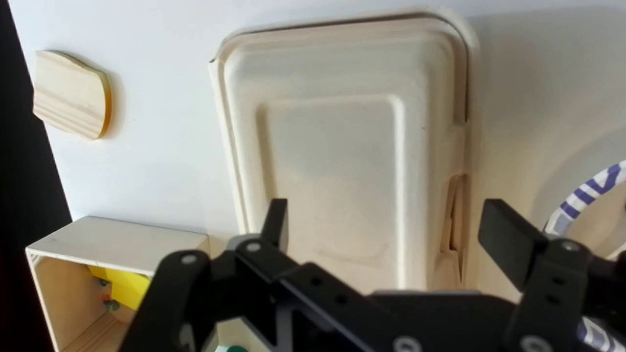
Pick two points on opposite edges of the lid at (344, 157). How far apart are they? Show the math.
Actual span ≈ 13.9 cm
Edges: (230, 163), (464, 151)
Apparent span = √((464 - 230)² + (163 - 151)²) = 234 px
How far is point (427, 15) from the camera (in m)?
0.195
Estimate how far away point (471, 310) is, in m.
0.090
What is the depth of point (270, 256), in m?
0.112
